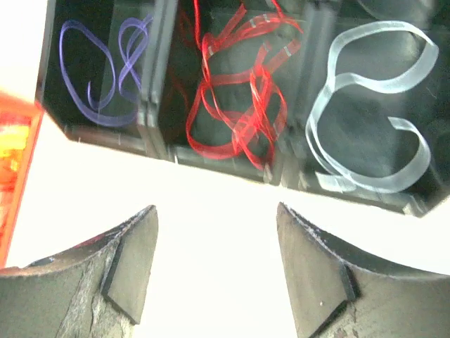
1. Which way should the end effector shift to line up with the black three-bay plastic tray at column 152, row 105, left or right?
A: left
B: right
A
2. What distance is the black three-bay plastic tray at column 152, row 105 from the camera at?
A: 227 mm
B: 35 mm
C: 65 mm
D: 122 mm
A
